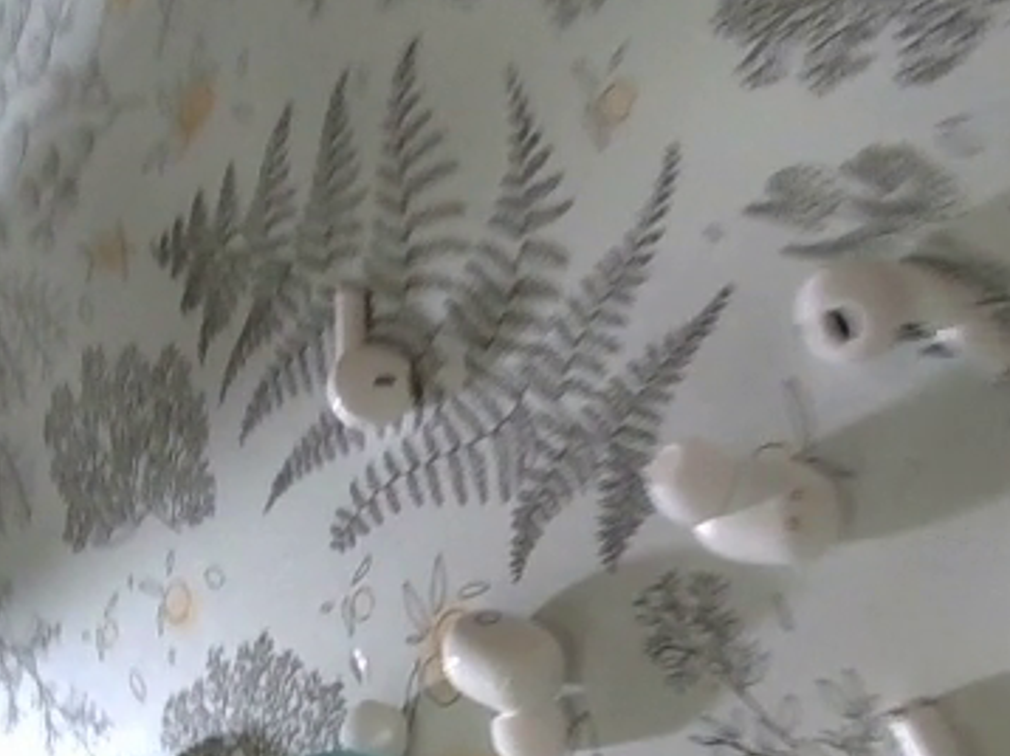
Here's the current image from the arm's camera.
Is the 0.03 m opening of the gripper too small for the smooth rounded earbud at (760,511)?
Nope.
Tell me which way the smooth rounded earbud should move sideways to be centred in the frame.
left
